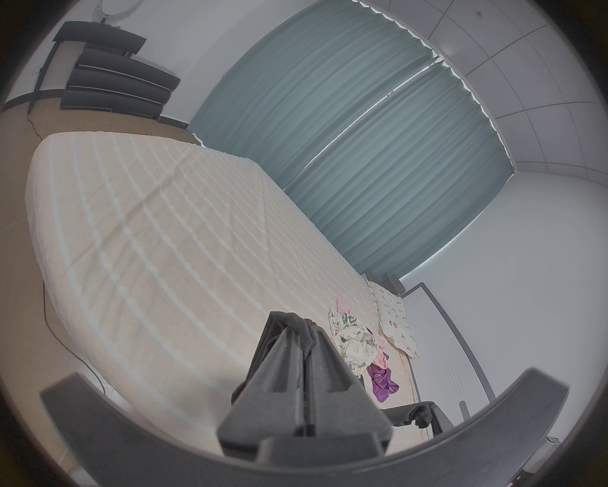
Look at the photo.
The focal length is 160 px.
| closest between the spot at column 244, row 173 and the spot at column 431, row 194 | the spot at column 244, row 173 |
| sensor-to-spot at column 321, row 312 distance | 25 inches |
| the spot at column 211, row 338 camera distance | 11 inches |
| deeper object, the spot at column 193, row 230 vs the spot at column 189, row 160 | the spot at column 189, row 160 |
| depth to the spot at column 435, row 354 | 32 inches |
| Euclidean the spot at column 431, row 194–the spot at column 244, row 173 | 71 inches |
